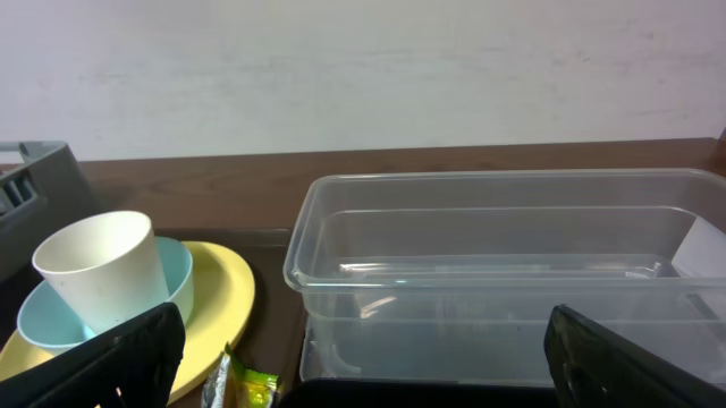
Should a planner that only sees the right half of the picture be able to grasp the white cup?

No

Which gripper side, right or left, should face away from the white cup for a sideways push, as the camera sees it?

Right

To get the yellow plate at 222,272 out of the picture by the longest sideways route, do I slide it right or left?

Right

